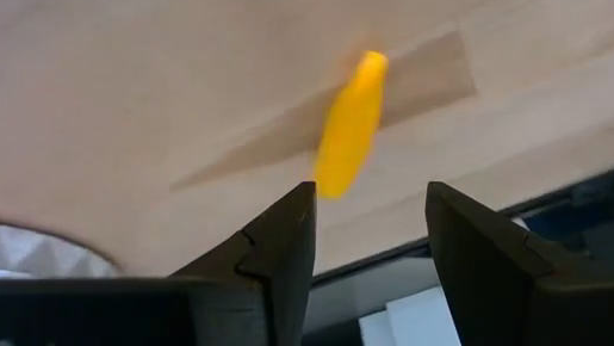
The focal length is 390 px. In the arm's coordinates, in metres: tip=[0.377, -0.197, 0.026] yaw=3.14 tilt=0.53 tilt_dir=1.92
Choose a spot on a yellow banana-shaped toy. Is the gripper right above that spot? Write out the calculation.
Yellow banana-shaped toy: pixel (352, 128)
Where the gripper would land: (359, 135)
Error right in the image ≈ -0.003 m
Error up in the image ≈ 0.003 m
Image right, in the arm's axes = (cos(yaw), sin(yaw)) = (cos(3.14), sin(3.14)) = (-1.000, 0.002)
Image up, in the arm's axes = (-sin(yaw), cos(yaw)) = (-0.002, -1.000)
Move = error right × image right + error up × image up = -0.003 × (-1.000, 0.002) + 0.003 × (-0.002, -1.000) = (0.003, -0.003) m
Goal = tip + move = (0.377, -0.197) + (0.003, -0.003) = (0.380, -0.200) m
Distance to move = √(0.003² + (-0.003)²) = 0.004 m
Lined up (within 0.02 m)? 0.004 < 0.02, so yes
